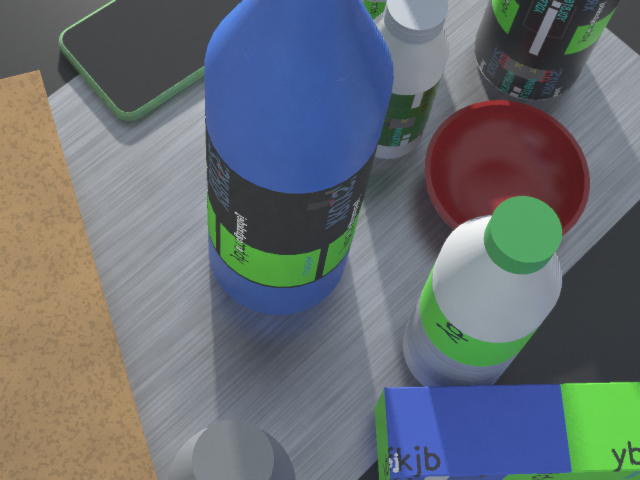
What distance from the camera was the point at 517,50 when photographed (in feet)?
2.091

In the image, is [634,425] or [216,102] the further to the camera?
[634,425]

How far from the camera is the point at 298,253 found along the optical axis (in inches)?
21.17

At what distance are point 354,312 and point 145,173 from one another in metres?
0.141

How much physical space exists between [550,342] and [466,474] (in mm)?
107

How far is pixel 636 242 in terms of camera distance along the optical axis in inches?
25.57

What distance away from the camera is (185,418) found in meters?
0.588

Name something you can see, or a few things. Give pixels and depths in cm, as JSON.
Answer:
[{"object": "bowl", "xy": [504, 163], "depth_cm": 65.8}]

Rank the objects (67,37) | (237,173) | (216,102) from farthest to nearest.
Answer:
(67,37) → (237,173) → (216,102)

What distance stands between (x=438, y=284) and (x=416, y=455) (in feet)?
0.297

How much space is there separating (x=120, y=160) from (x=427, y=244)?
0.178m

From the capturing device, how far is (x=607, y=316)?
63.0 centimetres

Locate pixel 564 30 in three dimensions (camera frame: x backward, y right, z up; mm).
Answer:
(-609, 130, 111)

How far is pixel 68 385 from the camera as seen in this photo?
1.693 feet

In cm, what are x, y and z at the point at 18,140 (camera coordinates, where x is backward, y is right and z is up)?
(-56.2, -14.8, 4.9)

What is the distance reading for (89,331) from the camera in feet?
1.728

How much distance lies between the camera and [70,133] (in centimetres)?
64.7

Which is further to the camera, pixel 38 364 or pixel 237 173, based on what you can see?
pixel 38 364
